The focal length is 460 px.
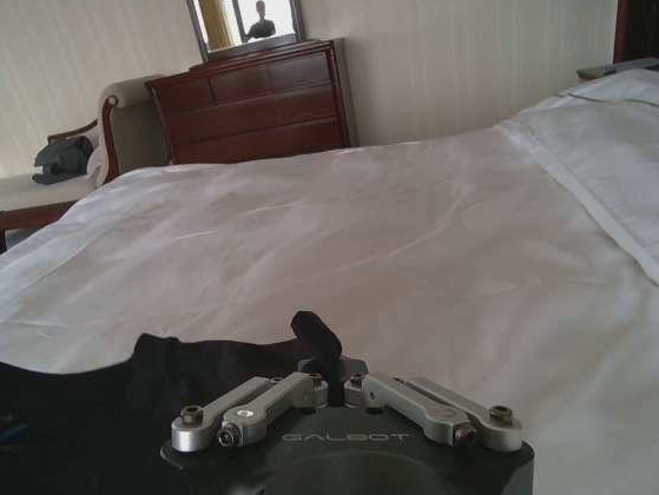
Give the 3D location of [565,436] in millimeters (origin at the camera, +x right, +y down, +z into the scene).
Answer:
(169, 136, 333)

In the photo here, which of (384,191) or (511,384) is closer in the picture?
(511,384)

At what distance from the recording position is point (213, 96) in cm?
272.5

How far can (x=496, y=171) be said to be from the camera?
86.6cm

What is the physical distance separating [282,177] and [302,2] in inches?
89.53

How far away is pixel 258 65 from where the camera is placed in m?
2.62

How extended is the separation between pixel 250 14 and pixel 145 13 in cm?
72.7

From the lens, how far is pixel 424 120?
3109mm

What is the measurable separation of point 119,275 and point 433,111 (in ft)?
8.96

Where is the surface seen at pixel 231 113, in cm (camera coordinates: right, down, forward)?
(-58.8, -80.1, 275.6)

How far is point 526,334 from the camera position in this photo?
442 millimetres

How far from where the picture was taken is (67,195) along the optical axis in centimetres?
276.3

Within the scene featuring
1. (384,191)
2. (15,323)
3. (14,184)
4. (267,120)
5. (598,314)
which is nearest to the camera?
(598,314)

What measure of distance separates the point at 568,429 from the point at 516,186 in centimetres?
51.0

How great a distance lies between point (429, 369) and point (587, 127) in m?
0.61

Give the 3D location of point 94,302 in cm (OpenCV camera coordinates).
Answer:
(-34.1, 8.0, 65.0)

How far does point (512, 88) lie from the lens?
2.96 metres

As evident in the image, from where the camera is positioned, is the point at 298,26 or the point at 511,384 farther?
the point at 298,26

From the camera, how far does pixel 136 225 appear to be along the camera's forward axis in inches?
36.67

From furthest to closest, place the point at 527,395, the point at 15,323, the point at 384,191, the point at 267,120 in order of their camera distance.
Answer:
the point at 267,120, the point at 384,191, the point at 15,323, the point at 527,395

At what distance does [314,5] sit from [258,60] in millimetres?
620

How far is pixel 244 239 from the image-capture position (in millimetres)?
763

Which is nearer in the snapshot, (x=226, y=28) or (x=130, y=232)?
(x=130, y=232)
